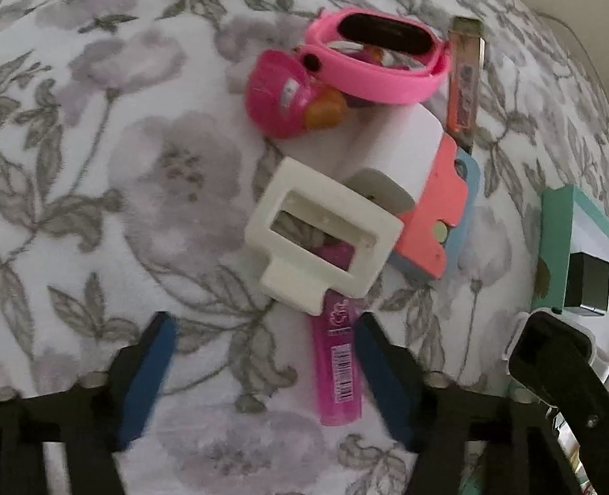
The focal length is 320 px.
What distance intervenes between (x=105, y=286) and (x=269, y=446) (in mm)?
104

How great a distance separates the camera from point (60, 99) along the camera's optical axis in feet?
0.382

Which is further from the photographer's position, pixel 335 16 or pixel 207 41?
pixel 207 41

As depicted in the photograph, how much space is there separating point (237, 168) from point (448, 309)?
0.417 ft

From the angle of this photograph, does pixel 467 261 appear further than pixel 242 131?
Yes

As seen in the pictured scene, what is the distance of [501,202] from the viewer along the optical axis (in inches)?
6.80

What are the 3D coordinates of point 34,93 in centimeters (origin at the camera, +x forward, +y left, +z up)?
(11.2, 14.5, 8.5)

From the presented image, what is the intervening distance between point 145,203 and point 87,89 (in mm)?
75

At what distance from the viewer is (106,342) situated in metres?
0.115

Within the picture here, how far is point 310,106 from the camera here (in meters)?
0.116

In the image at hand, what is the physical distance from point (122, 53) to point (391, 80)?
13.7cm

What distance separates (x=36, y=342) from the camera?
104mm

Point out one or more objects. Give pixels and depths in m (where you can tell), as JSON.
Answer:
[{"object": "white charger block", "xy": [398, 148], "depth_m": 0.111}, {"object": "floral blanket", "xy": [55, 137], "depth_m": 0.115}, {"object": "magenta tube", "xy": [338, 365], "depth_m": 0.127}, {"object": "pink watch band", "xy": [371, 54]}, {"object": "pink duck toy", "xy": [289, 96], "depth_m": 0.111}]

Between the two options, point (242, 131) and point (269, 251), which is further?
point (242, 131)

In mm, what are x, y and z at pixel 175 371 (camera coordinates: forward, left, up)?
(121, 53, -53)

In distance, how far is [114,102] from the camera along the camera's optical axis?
0.408 ft

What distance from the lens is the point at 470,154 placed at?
0.498 feet

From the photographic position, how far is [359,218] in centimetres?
11.3
